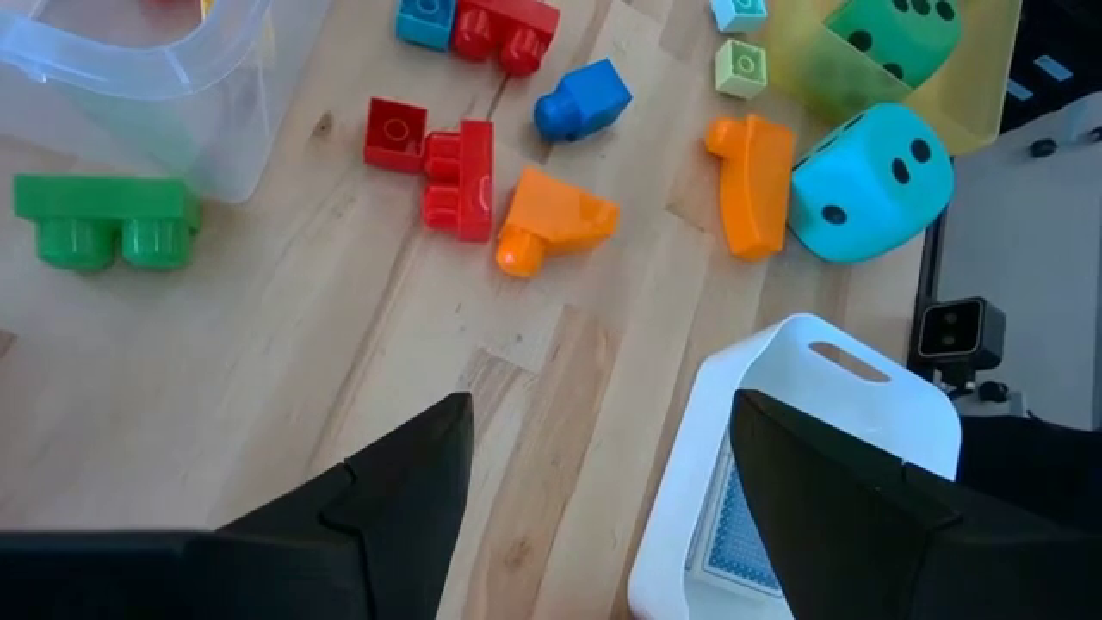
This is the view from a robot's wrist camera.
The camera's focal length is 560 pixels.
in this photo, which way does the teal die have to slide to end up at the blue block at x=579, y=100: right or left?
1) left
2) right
1
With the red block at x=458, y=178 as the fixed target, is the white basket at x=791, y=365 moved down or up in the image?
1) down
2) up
2
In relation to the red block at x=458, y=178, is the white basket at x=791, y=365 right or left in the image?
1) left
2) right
2
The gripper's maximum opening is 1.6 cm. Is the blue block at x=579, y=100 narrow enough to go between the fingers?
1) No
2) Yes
1
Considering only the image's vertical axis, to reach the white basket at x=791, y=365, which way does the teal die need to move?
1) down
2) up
1
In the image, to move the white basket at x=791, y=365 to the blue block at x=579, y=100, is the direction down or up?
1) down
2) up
2
